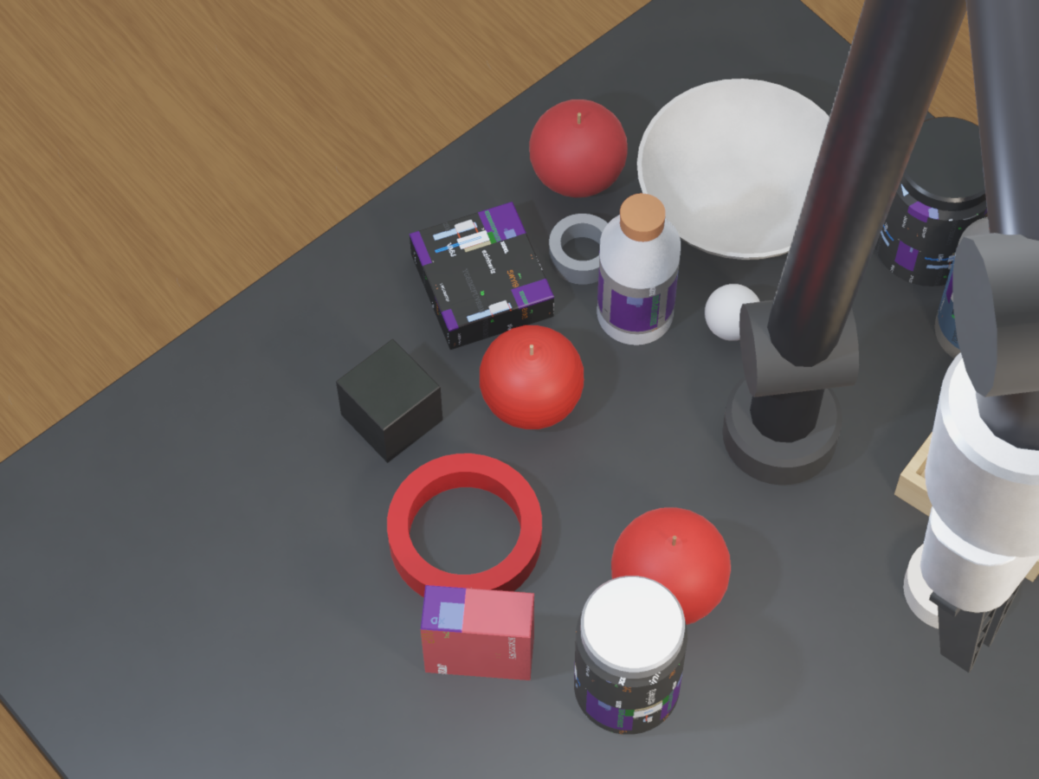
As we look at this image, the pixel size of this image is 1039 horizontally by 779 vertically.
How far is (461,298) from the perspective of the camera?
1.630m

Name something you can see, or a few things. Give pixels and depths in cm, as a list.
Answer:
- bottle (638, 272): 156.3 cm

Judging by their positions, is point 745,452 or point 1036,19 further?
point 745,452

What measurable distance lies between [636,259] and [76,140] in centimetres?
115.0

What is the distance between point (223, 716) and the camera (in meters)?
1.515

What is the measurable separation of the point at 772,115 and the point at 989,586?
77.5cm

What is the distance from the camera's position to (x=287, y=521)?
1.581m

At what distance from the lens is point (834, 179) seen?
1.230 meters

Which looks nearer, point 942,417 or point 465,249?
point 942,417

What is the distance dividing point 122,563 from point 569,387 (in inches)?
12.71

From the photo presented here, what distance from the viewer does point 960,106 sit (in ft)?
8.399

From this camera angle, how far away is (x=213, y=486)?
1.594 meters

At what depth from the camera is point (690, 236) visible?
166.7 cm

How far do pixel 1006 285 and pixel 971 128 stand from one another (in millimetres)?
777

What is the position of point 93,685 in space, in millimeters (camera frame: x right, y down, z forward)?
(-279, 193, 1526)

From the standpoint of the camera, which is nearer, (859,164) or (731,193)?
(859,164)

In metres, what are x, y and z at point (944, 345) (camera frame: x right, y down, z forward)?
(0.298, -0.031, 1.638)

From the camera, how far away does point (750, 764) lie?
58.97 inches
